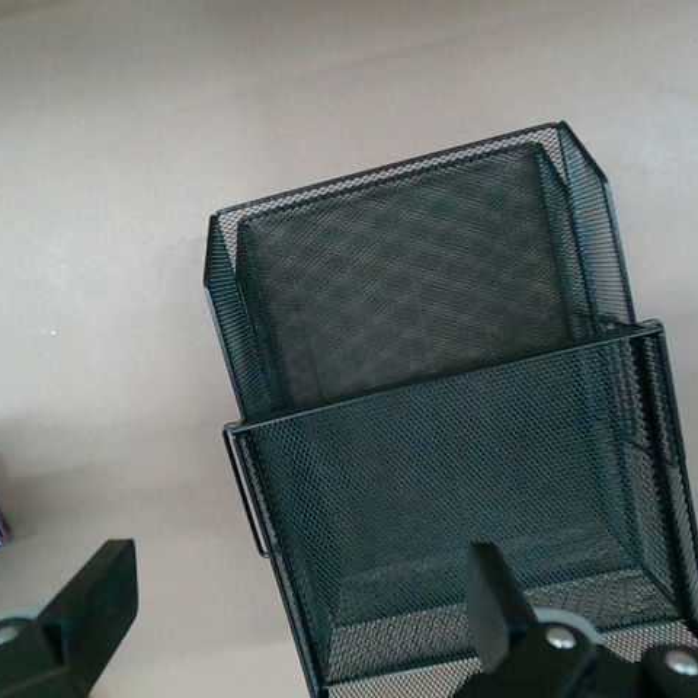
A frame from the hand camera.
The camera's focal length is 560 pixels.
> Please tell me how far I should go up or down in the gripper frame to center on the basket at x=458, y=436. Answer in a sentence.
The up/down offset of the basket at x=458, y=436 from the tool axis, in the end effector's frame, is 0.047 m down.
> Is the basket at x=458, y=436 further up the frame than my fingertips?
Yes.
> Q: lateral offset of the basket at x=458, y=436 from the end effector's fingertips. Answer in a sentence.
I need to move sideways to line up with the basket at x=458, y=436, and the move is 0.109 m right.
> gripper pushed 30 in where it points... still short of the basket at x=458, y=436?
no
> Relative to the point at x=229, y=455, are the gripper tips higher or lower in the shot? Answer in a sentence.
The gripper tips are lower in the shot.
